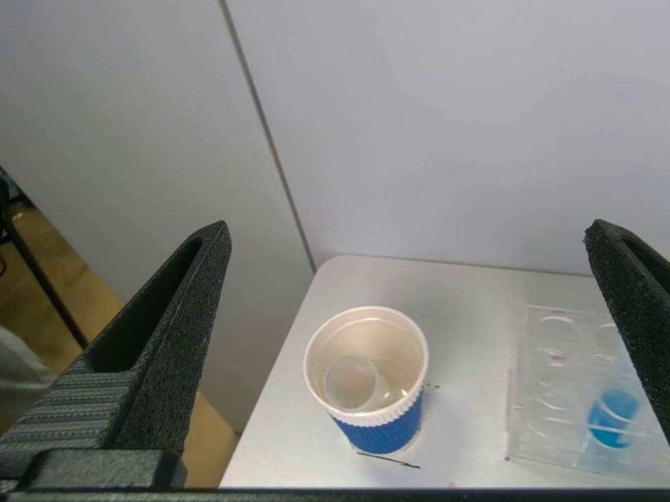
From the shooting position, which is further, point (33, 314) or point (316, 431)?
point (33, 314)

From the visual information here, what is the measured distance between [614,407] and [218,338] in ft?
2.240

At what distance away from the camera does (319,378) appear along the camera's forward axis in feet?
0.976

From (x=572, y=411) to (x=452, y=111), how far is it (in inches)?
9.34

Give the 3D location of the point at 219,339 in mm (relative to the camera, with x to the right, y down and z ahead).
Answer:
(-204, 157, 823)

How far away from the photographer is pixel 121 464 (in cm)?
6.2

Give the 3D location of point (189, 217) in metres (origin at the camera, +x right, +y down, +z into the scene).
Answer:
(-0.177, -0.041, 0.569)

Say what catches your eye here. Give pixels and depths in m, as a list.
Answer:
- blue paper cup (368, 380): 0.288 m

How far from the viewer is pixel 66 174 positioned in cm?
58.6

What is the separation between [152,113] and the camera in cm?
45.6

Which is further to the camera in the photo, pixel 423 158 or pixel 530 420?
pixel 423 158

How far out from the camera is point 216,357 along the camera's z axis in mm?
897

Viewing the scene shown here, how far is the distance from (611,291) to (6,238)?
1663 mm

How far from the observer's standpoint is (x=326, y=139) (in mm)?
405

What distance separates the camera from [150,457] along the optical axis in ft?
0.205

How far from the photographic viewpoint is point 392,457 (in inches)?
13.17

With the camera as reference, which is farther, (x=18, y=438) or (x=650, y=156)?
(x=650, y=156)

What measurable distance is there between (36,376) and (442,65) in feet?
4.000
